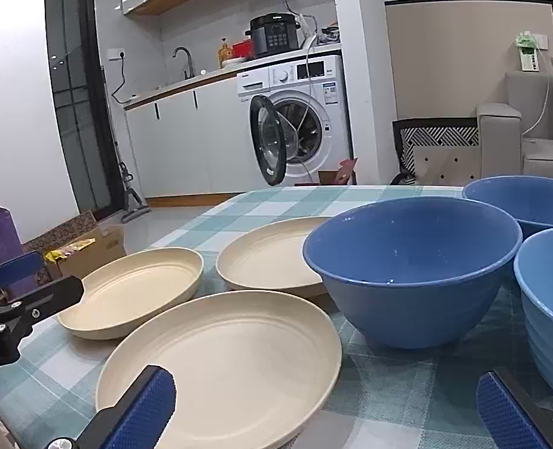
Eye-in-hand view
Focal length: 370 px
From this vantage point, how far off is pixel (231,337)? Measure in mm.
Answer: Close to 312 mm.
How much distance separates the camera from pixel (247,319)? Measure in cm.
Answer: Its depth is about 33.1 cm.
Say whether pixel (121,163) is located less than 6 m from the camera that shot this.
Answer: Yes
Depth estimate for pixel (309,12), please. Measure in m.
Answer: Maybe 2.212 m.
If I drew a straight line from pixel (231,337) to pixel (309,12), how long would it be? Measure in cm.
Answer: Around 246.7 cm, point to point.
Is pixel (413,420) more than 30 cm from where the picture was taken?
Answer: No
